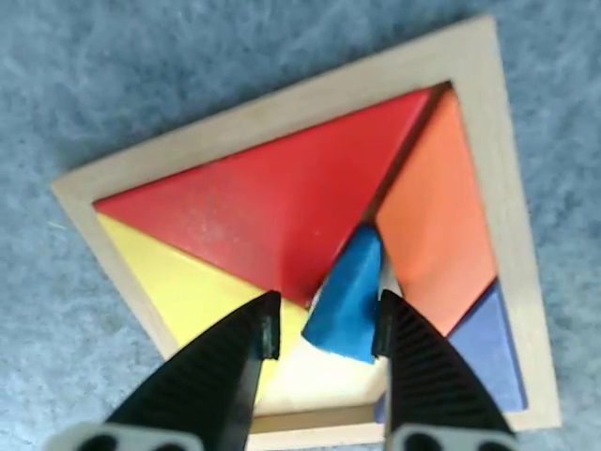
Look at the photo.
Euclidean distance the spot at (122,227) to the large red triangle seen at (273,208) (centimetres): 4.7
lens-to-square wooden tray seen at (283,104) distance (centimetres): 9.9
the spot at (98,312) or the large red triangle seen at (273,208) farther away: spot at (98,312)
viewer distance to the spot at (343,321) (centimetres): 11.2
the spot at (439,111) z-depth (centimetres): 9.5
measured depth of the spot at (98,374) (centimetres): 17.1
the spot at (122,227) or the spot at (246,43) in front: spot at (246,43)
